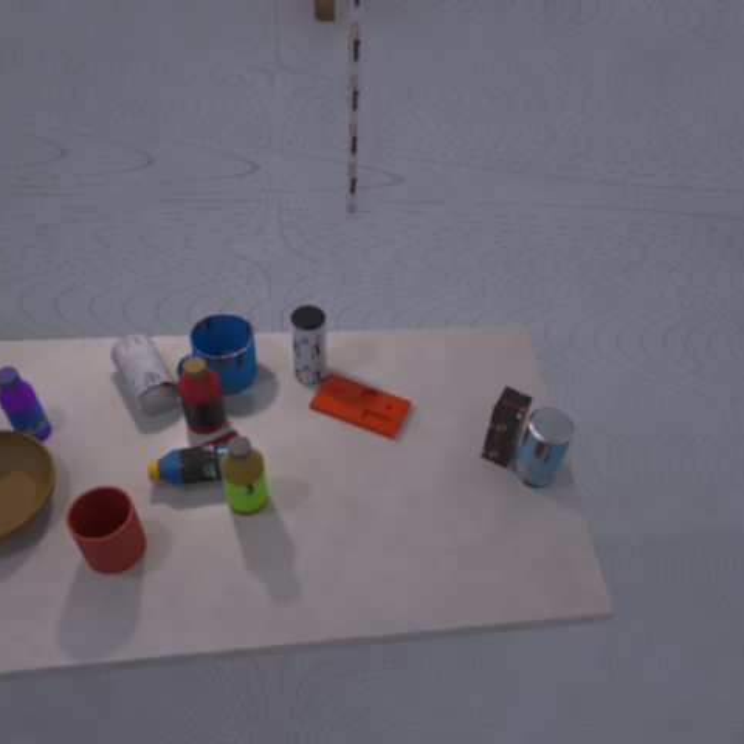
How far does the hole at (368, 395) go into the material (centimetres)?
1
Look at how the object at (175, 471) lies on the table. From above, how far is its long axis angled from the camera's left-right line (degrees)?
10
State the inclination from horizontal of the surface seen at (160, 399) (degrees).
90
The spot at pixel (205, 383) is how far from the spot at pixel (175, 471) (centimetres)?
13
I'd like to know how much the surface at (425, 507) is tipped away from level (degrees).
0
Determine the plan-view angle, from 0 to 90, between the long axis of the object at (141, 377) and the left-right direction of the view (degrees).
59
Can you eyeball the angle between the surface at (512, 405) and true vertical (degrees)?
89
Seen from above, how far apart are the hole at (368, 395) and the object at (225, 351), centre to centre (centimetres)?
23
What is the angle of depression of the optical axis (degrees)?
49
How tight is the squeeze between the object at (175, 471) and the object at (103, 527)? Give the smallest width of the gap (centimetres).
6
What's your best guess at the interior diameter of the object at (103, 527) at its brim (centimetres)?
7
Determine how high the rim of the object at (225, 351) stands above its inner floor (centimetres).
8
